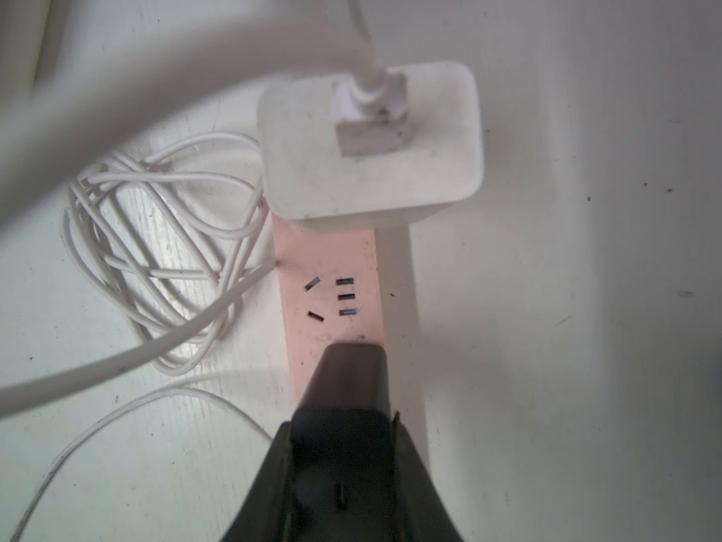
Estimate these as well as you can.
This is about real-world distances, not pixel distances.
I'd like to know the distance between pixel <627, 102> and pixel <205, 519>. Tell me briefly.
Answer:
About 300mm, straight-line.
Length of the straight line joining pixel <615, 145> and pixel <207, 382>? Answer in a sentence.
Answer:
It's about 236mm.
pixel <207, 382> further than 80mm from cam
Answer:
yes
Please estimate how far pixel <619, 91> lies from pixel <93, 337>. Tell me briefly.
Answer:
Around 293mm.
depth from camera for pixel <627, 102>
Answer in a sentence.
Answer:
It's roughly 154mm from the lens.
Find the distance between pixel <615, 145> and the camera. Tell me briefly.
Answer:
155mm or so.
